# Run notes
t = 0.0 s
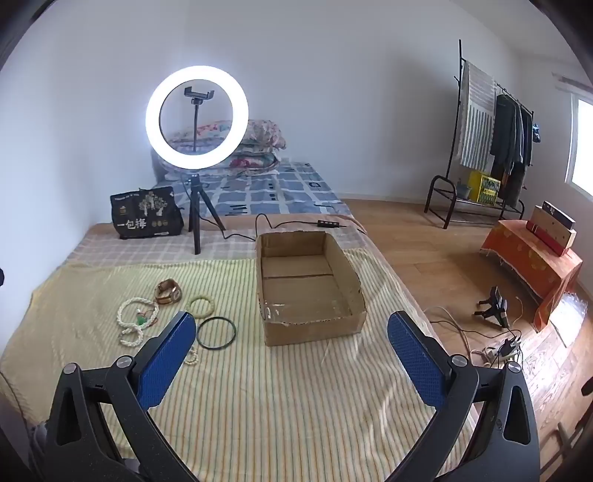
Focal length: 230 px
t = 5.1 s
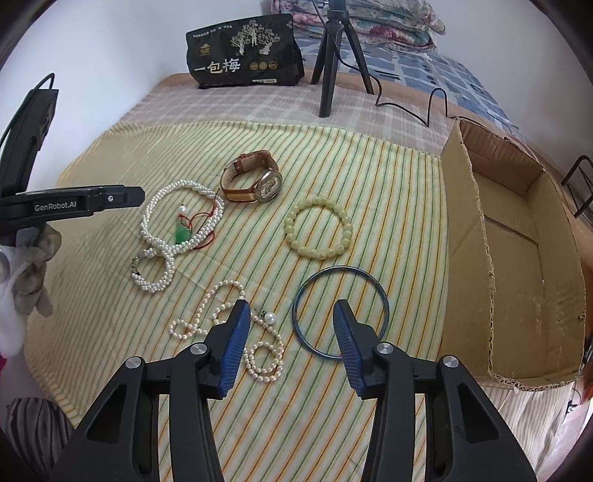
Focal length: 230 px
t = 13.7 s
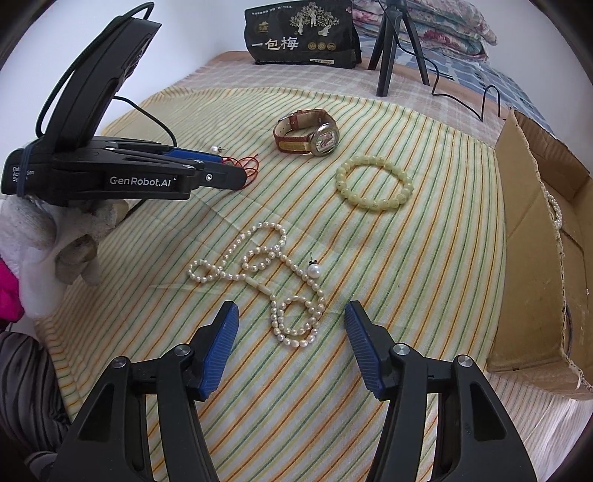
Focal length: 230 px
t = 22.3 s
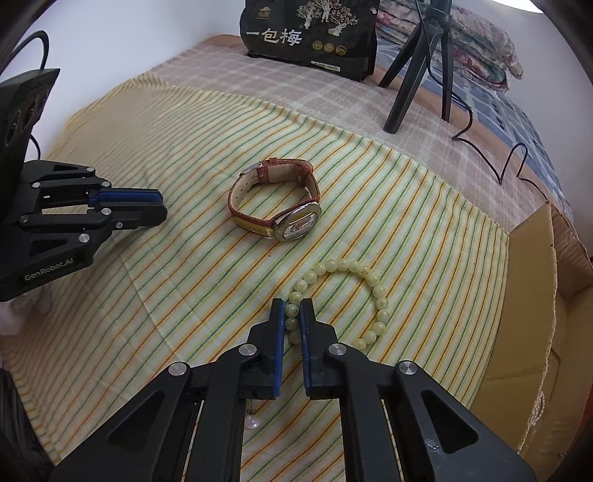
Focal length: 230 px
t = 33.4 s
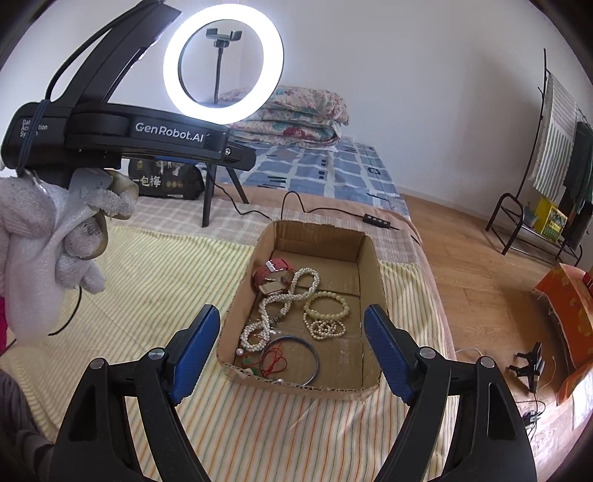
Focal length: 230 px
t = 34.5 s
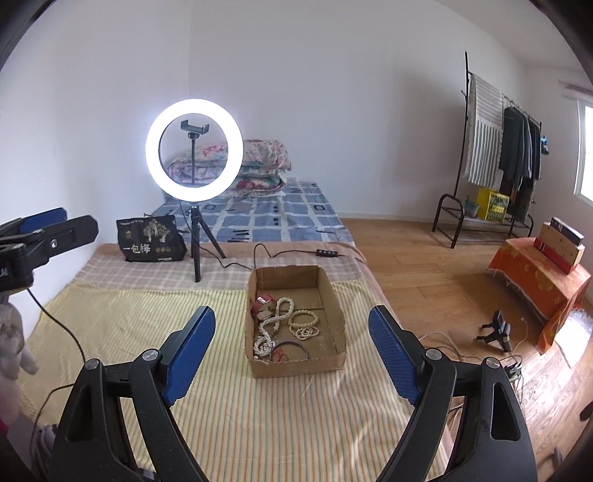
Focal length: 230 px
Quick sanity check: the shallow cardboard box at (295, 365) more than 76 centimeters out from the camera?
no
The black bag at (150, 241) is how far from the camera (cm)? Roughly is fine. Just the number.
62
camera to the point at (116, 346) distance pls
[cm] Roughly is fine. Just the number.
35
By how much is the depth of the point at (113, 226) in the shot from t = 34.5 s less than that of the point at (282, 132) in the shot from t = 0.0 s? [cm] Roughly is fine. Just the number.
84
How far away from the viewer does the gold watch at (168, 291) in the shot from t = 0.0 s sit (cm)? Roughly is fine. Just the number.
42
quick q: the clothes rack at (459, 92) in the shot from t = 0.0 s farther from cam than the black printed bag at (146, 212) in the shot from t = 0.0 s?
yes
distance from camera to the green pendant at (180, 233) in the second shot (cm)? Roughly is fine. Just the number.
20
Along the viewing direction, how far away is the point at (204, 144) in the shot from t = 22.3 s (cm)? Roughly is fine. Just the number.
18
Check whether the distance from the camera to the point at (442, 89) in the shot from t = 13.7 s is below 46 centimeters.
yes
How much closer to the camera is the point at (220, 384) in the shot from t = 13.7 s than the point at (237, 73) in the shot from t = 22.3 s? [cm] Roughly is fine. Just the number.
15
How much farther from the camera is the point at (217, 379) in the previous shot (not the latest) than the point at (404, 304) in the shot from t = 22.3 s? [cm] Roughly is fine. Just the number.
10
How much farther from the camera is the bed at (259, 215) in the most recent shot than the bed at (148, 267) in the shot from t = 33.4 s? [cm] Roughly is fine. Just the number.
72
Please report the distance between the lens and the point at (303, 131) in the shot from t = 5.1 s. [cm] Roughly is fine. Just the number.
26
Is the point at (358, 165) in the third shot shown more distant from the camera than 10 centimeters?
yes
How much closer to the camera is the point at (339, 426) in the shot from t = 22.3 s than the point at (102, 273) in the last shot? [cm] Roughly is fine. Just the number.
46
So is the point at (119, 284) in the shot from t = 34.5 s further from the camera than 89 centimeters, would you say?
no
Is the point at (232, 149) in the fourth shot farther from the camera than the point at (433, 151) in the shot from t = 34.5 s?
no
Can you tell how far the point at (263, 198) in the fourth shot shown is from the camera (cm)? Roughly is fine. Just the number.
16
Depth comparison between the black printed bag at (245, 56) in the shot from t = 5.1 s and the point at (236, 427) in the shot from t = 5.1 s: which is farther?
black printed bag at (245, 56) in the shot from t = 5.1 s
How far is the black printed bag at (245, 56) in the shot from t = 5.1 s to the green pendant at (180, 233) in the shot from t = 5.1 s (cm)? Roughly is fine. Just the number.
36
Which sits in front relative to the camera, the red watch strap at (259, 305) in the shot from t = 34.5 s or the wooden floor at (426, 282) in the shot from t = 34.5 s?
red watch strap
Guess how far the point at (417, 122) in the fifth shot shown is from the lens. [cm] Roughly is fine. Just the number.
125
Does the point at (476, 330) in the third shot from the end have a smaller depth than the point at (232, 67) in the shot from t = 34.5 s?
yes
